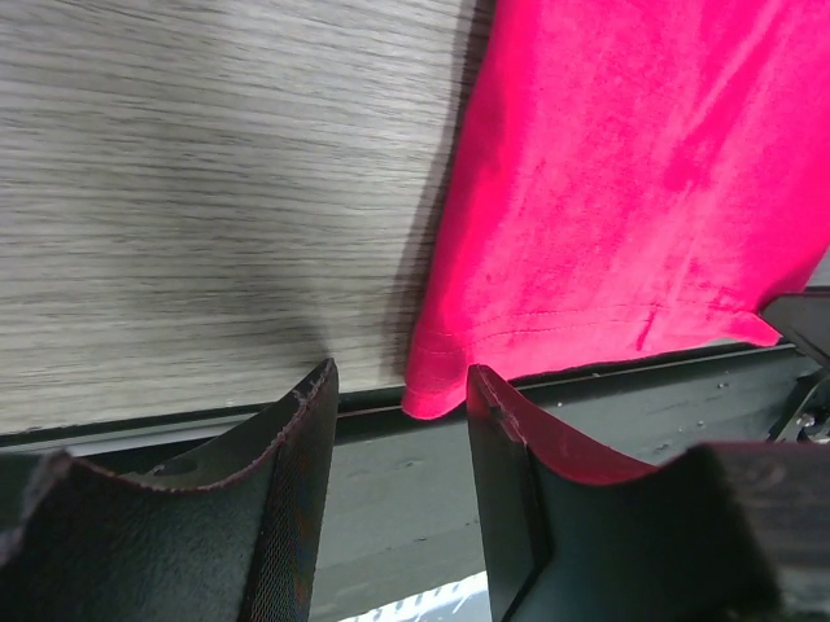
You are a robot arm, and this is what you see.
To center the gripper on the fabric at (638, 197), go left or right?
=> Right
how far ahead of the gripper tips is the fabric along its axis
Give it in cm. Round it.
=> Around 5 cm
